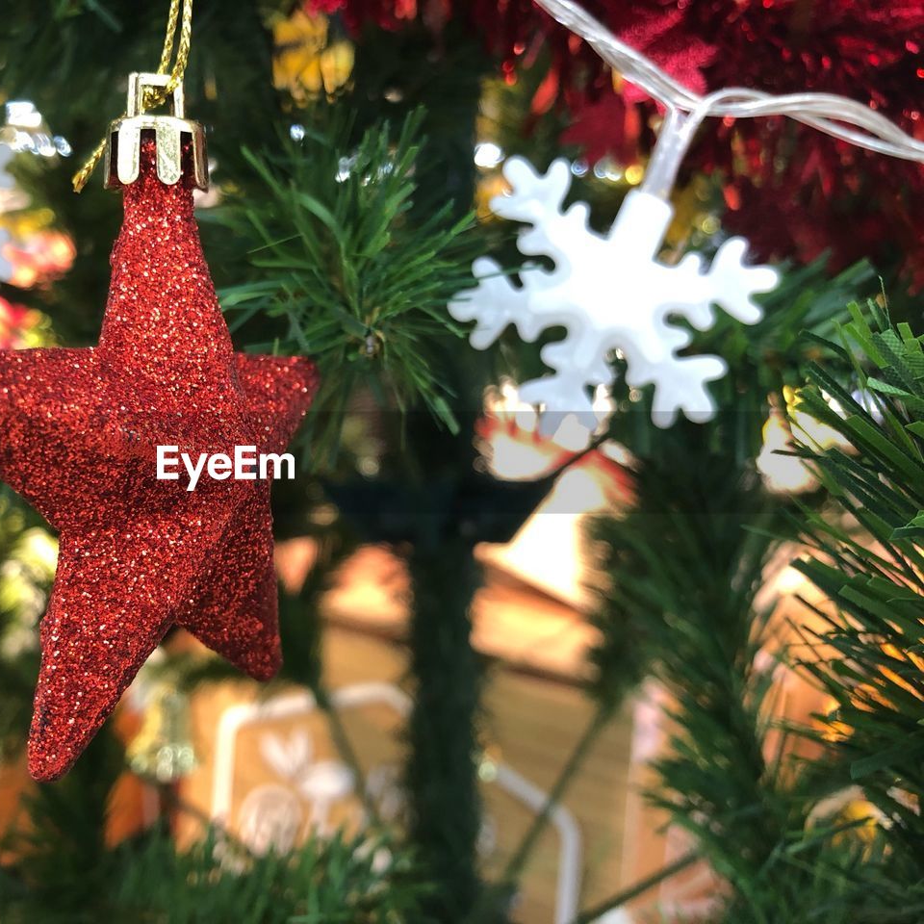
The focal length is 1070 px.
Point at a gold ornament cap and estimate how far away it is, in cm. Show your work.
Position in the image: (163, 137)
Edge pixels: (128, 75), (198, 189)
Apparent span = sqrt((198 - 128)^2 + (189 - 75)^2) = 134 px
Actual span ≈ 1.5 cm
Distance from the camera = focal length * actual span / apparent span = 1070 * 1.5 / 134 = 12.0 cm
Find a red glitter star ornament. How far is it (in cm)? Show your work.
Position in the image: (113, 463)
Edge pixels: (53, 779), (146, 118)
Apparent span = sqrt((146 - 53)^2 + (779 - 118)^2) = 668 px
Actual span ≈ 7.6 cm
Distance from the camera = focal length * actual span / apparent span = 1070 * 7.6 / 668 = 12.2 cm
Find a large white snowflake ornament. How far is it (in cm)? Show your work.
Position in the image: (607, 298)
Edge pixels: (479, 259), (726, 365)
Apparent span = sqrt((726 - 479)^2 + (365 - 259)^2) = 269 px
Actual span ≈ 3.3 cm
Distance from the camera = focal length * actual span / apparent span = 1070 * 3.3 / 269 = 13.1 cm
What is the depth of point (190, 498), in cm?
12.2
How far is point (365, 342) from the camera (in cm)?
12.5
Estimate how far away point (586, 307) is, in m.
0.131
